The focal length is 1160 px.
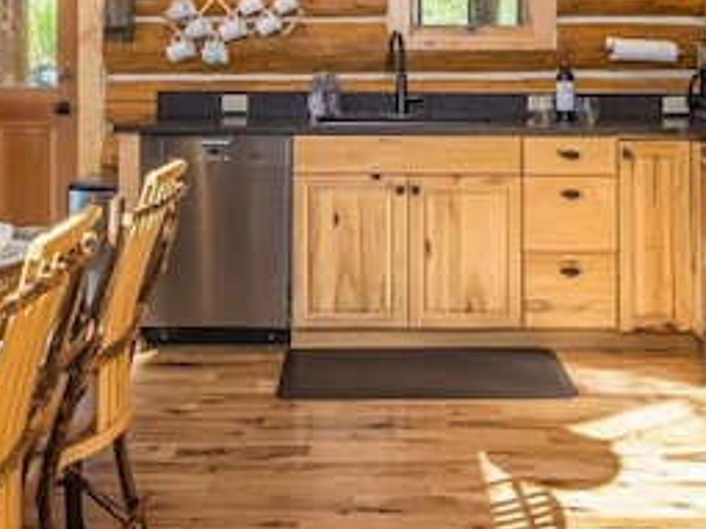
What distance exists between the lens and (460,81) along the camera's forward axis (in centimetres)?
584

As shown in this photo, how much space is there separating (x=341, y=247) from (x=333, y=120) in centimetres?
76

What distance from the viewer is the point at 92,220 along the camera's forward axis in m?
2.07

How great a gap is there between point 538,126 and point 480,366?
1160 millimetres

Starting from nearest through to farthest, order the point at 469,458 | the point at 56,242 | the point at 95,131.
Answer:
the point at 56,242 < the point at 469,458 < the point at 95,131

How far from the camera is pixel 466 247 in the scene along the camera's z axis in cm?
517

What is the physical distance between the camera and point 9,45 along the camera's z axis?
591 centimetres

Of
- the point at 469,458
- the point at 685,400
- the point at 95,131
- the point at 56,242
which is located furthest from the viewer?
the point at 95,131

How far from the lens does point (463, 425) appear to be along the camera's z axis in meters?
4.15

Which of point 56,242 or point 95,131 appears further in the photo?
point 95,131

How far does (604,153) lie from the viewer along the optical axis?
5118 millimetres

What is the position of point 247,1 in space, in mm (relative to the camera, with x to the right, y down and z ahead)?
(-513, -1287, 5662)

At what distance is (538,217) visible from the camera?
5.15 metres

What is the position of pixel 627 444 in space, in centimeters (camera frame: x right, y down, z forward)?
(93, 61, 394)

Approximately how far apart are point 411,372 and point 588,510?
164 centimetres

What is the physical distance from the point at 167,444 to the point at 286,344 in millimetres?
1409

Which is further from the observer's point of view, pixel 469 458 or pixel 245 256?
pixel 245 256

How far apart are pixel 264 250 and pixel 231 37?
118 centimetres

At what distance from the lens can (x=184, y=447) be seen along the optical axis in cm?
391

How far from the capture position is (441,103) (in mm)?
5829

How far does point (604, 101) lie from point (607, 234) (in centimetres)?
95

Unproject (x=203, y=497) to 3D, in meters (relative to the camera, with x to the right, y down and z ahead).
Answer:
(-0.43, 0.68, 3.43)

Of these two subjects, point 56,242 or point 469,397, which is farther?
point 469,397
